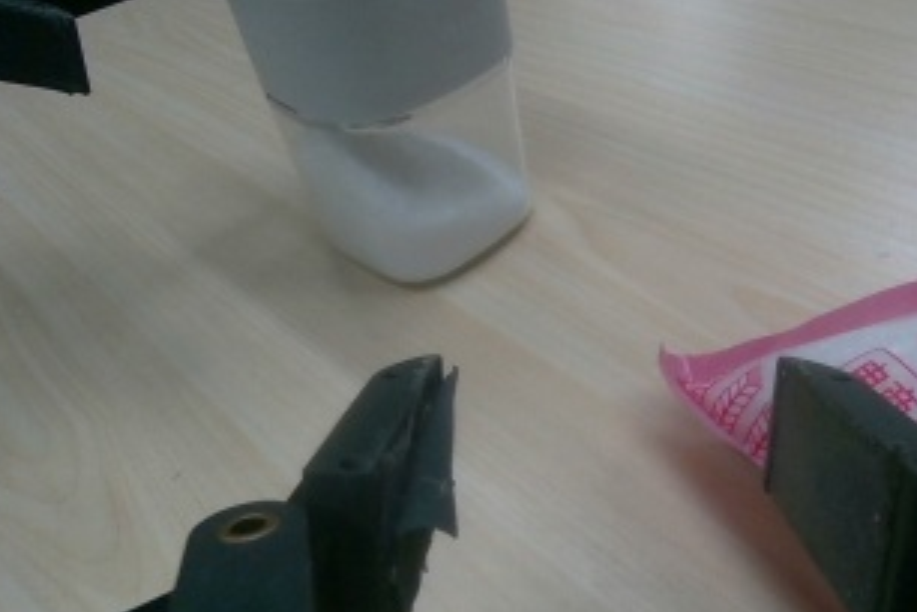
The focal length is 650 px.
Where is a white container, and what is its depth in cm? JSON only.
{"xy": [382, 67], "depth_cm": 18.0}
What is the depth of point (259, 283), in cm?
25.4
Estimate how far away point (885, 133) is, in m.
0.283
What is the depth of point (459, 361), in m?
0.217
